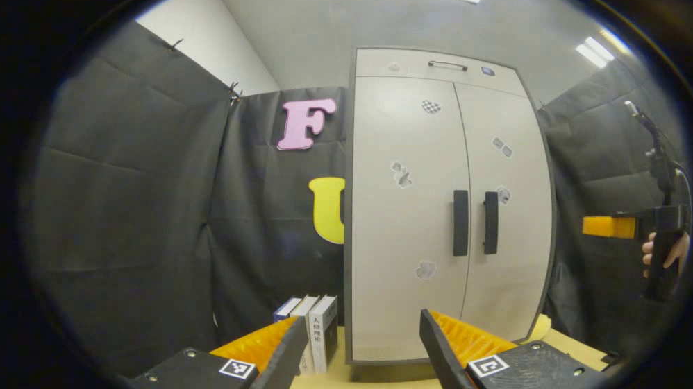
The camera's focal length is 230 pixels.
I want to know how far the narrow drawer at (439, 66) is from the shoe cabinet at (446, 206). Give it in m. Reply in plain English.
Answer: A straight line from the narrow drawer at (439, 66) to the shoe cabinet at (446, 206) would be 0.468 metres long.
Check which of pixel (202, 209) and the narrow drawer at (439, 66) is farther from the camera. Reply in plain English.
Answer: Measured from the camera, the farther of pixel (202, 209) and the narrow drawer at (439, 66) is pixel (202, 209).
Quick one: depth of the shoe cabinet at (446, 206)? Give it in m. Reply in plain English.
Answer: In this image, the depth of the shoe cabinet at (446, 206) is roughly 0.454 metres.
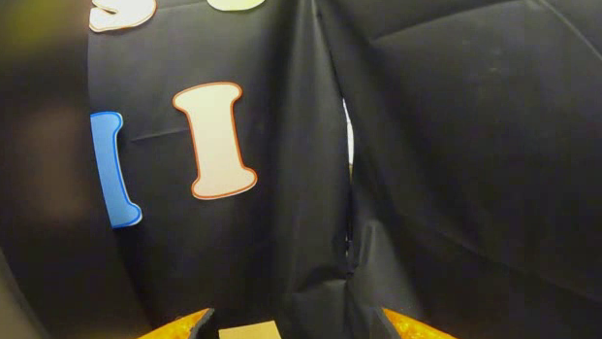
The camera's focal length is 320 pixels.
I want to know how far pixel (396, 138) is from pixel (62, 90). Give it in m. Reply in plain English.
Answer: A straight line from pixel (396, 138) to pixel (62, 90) would be 0.556 metres long.
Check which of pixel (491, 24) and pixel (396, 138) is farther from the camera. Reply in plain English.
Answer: Measured from the camera, the farther of pixel (491, 24) and pixel (396, 138) is pixel (396, 138).
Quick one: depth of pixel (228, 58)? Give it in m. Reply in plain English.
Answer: In this image, the depth of pixel (228, 58) is roughly 0.689 metres.
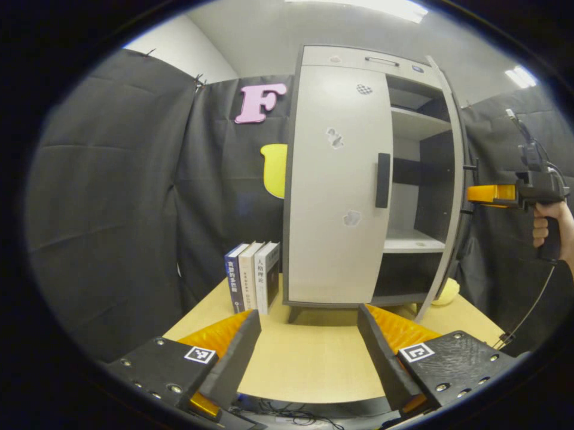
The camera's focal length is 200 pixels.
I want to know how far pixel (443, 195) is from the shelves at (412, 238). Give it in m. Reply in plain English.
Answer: A straight line from pixel (443, 195) to the shelves at (412, 238) would be 0.204 metres long.
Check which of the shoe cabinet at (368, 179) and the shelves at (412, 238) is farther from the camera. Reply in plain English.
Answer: Measured from the camera, the farther of the shoe cabinet at (368, 179) and the shelves at (412, 238) is the shelves.
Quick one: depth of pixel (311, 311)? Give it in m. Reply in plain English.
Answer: In this image, the depth of pixel (311, 311) is roughly 0.673 metres.
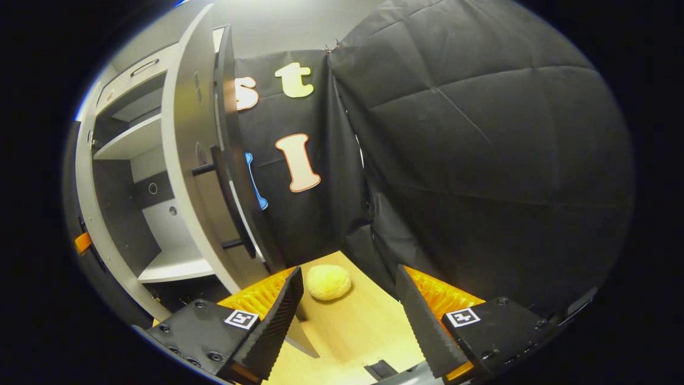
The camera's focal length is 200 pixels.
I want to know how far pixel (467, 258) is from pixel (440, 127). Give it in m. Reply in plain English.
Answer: A straight line from pixel (467, 258) to pixel (440, 127) would be 0.506 metres long.
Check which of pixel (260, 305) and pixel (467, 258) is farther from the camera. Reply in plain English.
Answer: Measured from the camera, the farther of pixel (260, 305) and pixel (467, 258) is pixel (467, 258).
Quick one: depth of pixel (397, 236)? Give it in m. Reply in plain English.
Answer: In this image, the depth of pixel (397, 236) is roughly 0.955 metres.
